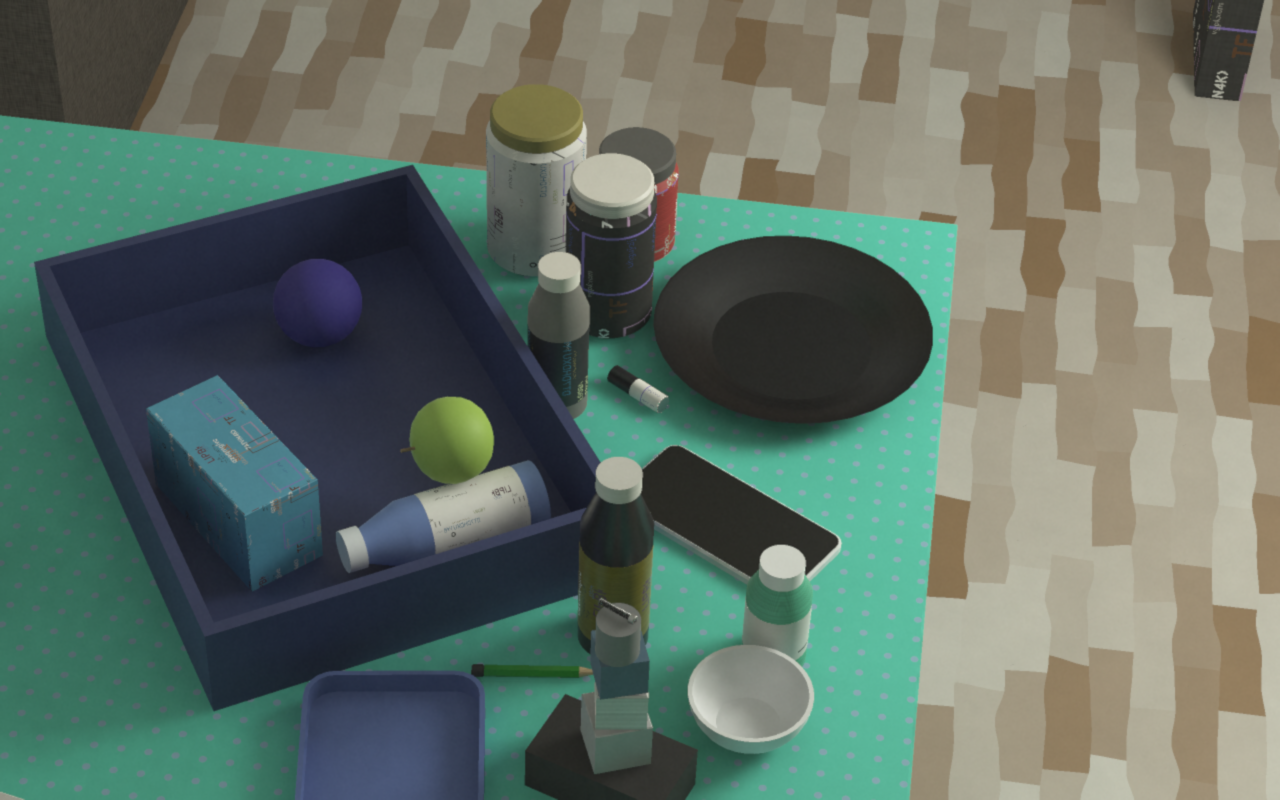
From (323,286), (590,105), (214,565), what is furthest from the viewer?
(590,105)

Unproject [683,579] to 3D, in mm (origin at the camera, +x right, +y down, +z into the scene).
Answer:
(30, 126, 1884)

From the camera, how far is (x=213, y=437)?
1.858 meters

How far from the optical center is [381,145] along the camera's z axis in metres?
3.356

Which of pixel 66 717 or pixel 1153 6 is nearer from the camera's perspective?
pixel 66 717

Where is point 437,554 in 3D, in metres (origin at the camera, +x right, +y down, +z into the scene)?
(-0.135, 0.103, 1.792)

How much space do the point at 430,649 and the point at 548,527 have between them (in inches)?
4.63

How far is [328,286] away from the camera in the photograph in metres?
1.998

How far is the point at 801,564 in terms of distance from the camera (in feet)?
5.813

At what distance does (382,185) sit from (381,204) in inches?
0.73

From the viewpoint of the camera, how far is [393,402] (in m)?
2.000

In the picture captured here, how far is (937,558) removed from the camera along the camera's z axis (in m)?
2.877

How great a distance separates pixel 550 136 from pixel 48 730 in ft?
1.905

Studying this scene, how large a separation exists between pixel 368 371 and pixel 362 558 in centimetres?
22.0

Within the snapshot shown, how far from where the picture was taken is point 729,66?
11.480 ft

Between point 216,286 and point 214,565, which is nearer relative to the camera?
point 214,565

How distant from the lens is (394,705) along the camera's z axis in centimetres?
179.0
